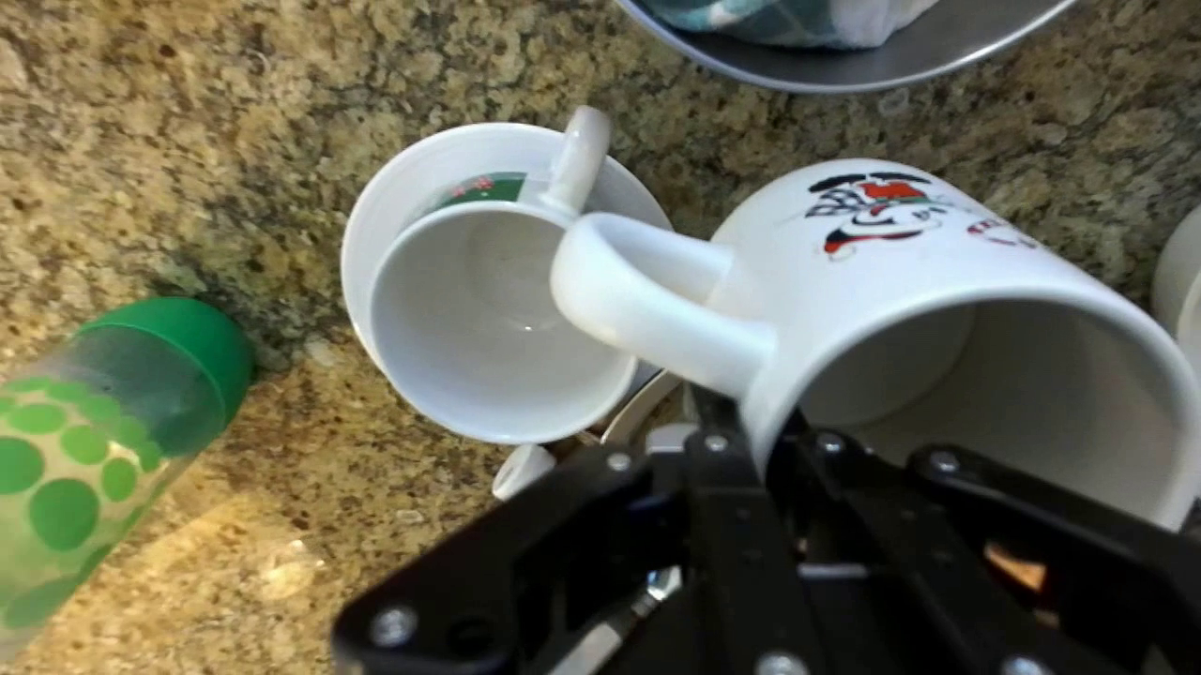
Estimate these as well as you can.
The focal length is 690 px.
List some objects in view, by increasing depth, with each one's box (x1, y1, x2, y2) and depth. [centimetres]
metal bowl: [617, 0, 1074, 94], 21.6 cm
green polka dot bottle: [0, 298, 252, 663], 29.3 cm

